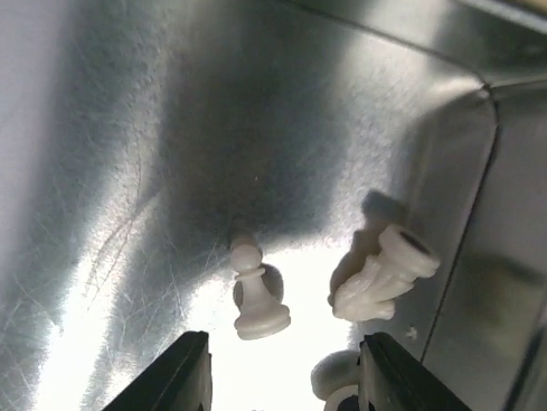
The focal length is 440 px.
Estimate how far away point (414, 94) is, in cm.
12.6
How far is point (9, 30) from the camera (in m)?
0.11
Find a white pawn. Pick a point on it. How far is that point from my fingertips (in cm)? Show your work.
Where the fingertips would meet: pixel (286, 360), depth ≈ 9.5 cm
White pawn: pixel (265, 317), depth ≈ 12.2 cm
Forward = object depth − fingertip depth = 12.2 − 9.5 = 2.7 cm
Right of the fingertips ≈ -0.5 cm
Down from the fingertips ≈ -0.2 cm
Total distance = √(forward² + right² + down²) = √(2.7² + (-0.5)² + (-0.2)²) = 2.8 cm
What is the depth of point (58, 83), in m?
0.11
